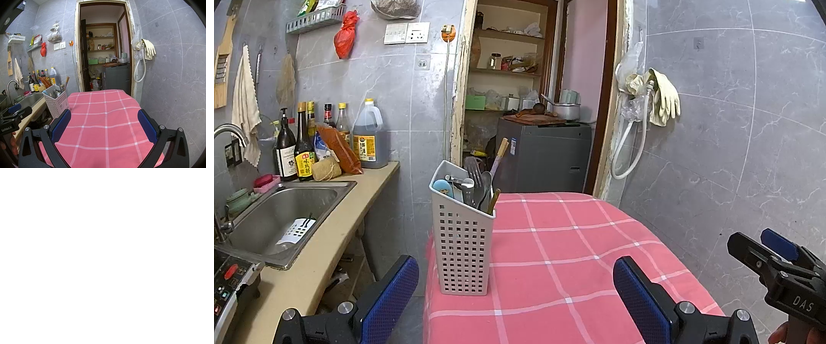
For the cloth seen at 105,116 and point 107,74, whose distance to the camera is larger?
point 107,74

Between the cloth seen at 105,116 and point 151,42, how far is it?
about 86 centimeters

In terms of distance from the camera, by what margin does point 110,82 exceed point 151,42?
about 74 centimeters

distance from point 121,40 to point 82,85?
about 156 centimeters

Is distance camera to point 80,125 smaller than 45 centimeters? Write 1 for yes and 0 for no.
1

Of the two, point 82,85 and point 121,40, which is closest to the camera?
point 82,85

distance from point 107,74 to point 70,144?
about 121 centimeters

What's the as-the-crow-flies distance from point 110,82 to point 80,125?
about 112 centimeters

